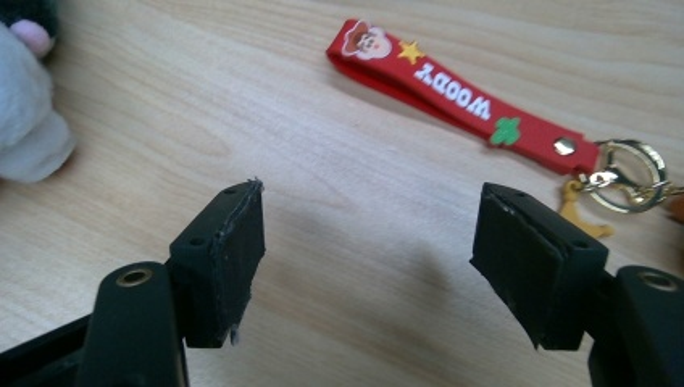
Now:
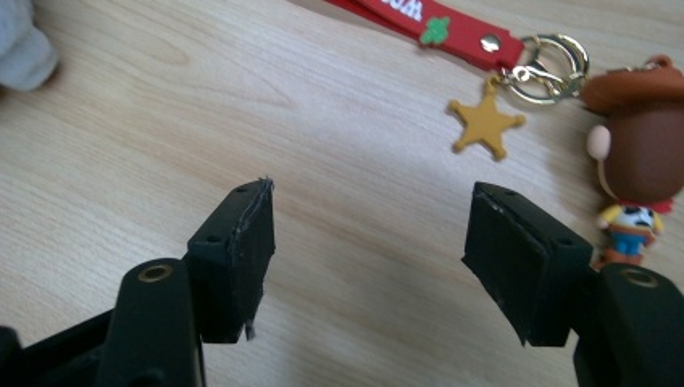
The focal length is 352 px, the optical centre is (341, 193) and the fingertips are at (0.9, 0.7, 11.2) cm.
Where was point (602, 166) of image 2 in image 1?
out of view
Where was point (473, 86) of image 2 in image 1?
[549, 191]
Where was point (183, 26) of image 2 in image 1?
[223, 113]
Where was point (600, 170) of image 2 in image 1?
out of view
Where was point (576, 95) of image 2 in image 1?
[659, 204]
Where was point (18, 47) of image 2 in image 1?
[32, 135]
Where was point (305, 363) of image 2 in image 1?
out of view
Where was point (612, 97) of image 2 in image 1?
out of view
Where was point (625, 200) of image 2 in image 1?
out of view
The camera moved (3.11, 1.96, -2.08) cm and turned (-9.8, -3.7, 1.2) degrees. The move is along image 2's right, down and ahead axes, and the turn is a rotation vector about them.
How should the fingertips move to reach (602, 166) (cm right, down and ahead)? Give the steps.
Match in image 1: out of view, so can't triangulate
Depth: about 12.4 cm
Right of the camera = (x - centre x) * depth / focal length = (602 - 341) * 12.4 / 352 = 9.2 cm
Down from the camera = (y - centre y) * depth / focal length = (166 - 193) * 12.4 / 352 = -1.0 cm
From the fingertips = (right, down, depth) - fingertips = (9.2, -1.0, 12.4) - (0.9, 0.7, 11.2) = (8.3, -1.7, 1.2) cm
Is that point where the fingertips would close? no
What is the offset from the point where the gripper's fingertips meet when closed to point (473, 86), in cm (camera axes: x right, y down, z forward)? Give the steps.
Match in image 1: (549, 191)
Lens distortion: small
Corrected for the turn = (549, 191) rotated by (9.8, 3.7, -1.2) degrees = (584, 124)
Shift in x = 584 - 473 = 111 px
Pixels from centre = 584 - 341 = 243 px
Depth = (focal length * move right - pixels from centre * move ahead) / shift = (352 * 3.11 - 243 * (-2.08)) / 111 = (1094.72 - (-505.44)) / 111 = 1600.16 / 111 = 14.4 cm
Right of the camera = (x - centre x) * depth / focal length = (473 - 341) * 14.4 / 352 = 5.4 cm
Down from the camera = (y - centre y) * depth / focal length = (86 - 193) * 14.4 / 352 = -4.4 cm
From the fingertips = (right, down, depth) - fingertips = (5.4, -4.4, 14.4) - (0.9, 0.7, 11.2) = (4.5, -5.1, 3.2) cm
Is that point where the fingertips would close? no
